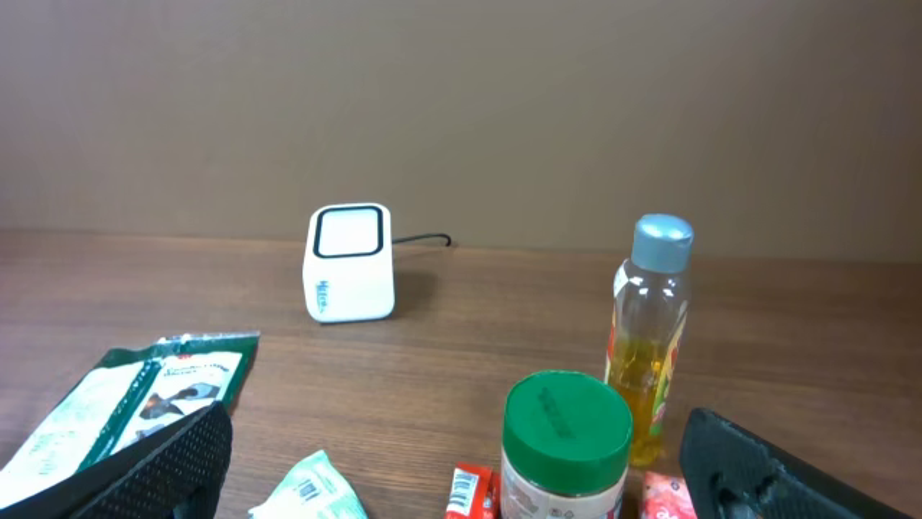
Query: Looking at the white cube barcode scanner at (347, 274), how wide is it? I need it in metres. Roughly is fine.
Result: It's about 0.09 m across.
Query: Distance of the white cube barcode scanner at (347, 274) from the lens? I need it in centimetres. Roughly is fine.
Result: The depth is 45 cm.
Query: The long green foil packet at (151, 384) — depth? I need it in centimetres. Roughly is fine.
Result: About 37 cm from the camera.
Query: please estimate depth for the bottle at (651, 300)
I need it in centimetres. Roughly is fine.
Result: Roughly 27 cm from the viewpoint.
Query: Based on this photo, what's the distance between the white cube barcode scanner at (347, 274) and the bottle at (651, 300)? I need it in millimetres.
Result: roughly 282 mm
